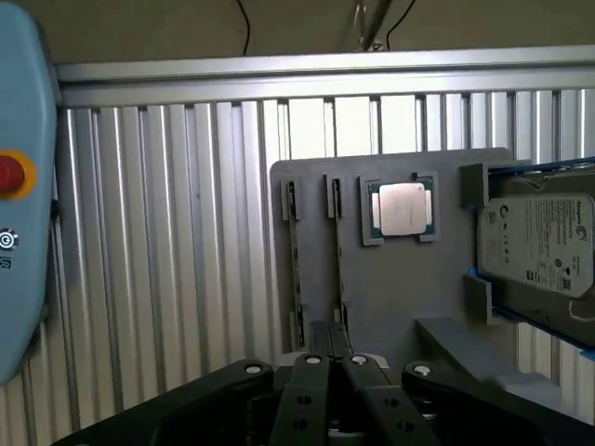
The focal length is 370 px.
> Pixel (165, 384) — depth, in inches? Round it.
The z-distance from the camera to pixel (165, 384) is 13 in.
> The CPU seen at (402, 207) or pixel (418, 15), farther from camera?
In this photo, of the CPU seen at (402, 207) and pixel (418, 15), the more distant one is pixel (418, 15).
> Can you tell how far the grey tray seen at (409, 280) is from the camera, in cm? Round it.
The grey tray seen at (409, 280) is at a depth of 32 cm.
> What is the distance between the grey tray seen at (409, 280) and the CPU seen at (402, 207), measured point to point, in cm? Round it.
The actual distance between the grey tray seen at (409, 280) and the CPU seen at (402, 207) is close to 7 cm.
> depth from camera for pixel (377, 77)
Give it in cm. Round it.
The range from the camera to pixel (377, 77) is 31 cm.
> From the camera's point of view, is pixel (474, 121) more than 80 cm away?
no
